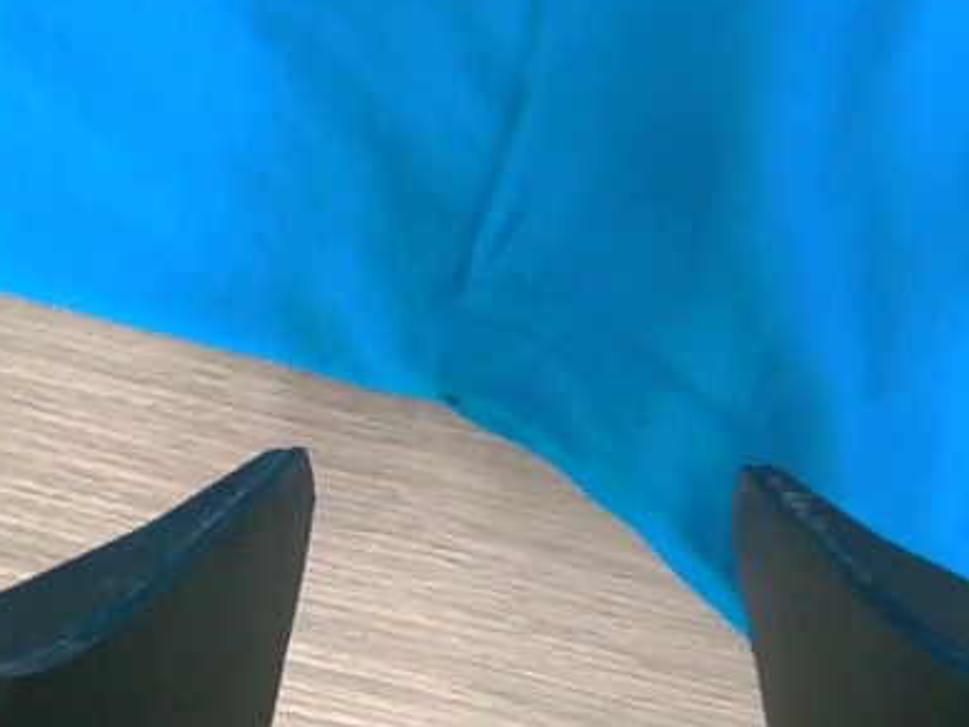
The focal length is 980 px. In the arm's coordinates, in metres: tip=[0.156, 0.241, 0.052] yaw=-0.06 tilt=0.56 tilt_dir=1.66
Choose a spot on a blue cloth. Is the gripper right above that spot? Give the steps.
Blue cloth: at (857, 133)
Spot straight below the gripper: (536, 416)
Gap right in the image ≈ 0.052 m
Gap up in the image ≈ 0.051 m
Image right, in the arm's axes = (cos(yaw), sin(yaw)) = (cos(-0.06), sin(-0.06)) = (0.998, -0.060)
Image up, in the arm's axes = (-sin(yaw), cos(yaw)) = (0.060, 0.998)
Move = gap right · image right + gap up · image up = 0.052 · (0.998, -0.060) + 0.051 · (0.060, 0.998) = (0.055, 0.048) m
Goal = tip + move = (0.156, 0.241) + (0.055, 0.048) = (0.211, 0.289) m
Distance to move = √(0.055² + 0.048²) = 0.073 m
Lined up (within 0.02 m)? 0.073 ≥ 0.02, so no
